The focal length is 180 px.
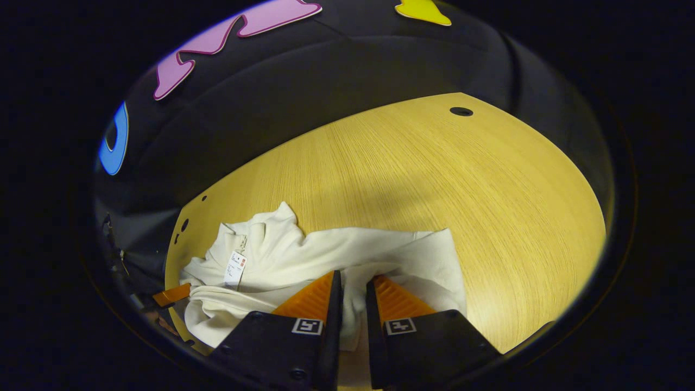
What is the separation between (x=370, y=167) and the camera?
257 mm

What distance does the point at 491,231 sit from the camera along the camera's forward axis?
0.138m

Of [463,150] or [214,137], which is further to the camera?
[214,137]

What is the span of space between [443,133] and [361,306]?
318mm

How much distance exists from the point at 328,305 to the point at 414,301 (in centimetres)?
5.3

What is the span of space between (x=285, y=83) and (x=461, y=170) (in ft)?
1.185

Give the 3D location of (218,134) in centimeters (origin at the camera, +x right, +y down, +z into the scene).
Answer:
(-31.2, -17.7, 29.9)

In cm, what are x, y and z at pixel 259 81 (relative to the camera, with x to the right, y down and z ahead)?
(-17.3, -26.3, 22.6)

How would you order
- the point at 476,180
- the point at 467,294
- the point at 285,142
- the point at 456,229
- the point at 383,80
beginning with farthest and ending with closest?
the point at 285,142
the point at 383,80
the point at 476,180
the point at 456,229
the point at 467,294

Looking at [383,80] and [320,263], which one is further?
[383,80]

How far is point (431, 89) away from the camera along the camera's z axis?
1.150 feet

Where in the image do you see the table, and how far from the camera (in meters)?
(461, 190), 0.182 meters

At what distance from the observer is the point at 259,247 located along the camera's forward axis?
0.686 feet

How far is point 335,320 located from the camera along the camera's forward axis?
0.233 feet

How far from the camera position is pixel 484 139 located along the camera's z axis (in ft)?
0.719

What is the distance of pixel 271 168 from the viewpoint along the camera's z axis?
0.354 meters

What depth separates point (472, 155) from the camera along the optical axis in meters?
0.208

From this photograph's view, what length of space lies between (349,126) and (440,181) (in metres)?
0.259
